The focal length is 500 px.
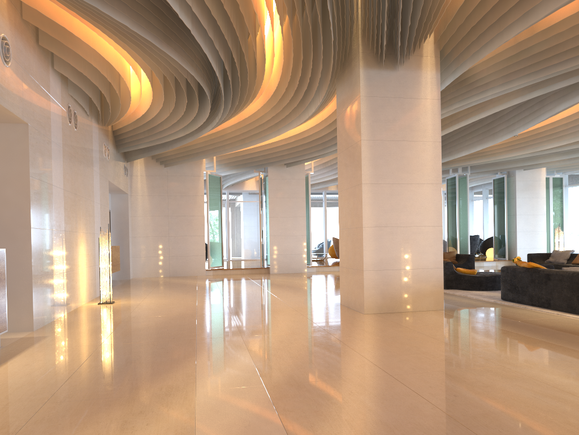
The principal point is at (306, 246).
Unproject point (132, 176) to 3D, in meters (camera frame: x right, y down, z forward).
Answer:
(-5.53, -2.22, 15.91)

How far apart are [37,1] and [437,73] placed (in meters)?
5.39

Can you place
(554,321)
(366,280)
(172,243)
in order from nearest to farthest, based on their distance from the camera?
(554,321)
(366,280)
(172,243)

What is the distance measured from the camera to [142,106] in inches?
436

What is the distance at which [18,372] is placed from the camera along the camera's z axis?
4271mm

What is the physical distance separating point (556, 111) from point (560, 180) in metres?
10.8

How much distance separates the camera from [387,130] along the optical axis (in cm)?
727

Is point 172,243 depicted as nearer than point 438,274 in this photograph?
No

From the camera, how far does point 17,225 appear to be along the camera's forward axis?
6263mm

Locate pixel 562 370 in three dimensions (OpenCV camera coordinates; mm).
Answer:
(2042, 987, 4008)

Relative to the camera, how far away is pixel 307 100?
925 cm

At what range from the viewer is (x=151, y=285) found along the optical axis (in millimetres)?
12842

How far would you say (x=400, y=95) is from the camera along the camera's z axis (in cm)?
731

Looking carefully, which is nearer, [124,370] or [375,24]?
[124,370]

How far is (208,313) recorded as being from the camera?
760 cm

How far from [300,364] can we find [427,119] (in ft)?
15.0

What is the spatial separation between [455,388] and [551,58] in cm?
592

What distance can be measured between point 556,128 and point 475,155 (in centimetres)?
336

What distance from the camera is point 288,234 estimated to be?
1670cm

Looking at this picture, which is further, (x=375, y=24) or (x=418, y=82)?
(x=418, y=82)

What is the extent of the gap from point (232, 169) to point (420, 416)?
49.9 ft

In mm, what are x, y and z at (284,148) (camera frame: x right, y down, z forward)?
(-666, -2874, 14675)

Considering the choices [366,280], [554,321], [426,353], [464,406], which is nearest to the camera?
[464,406]
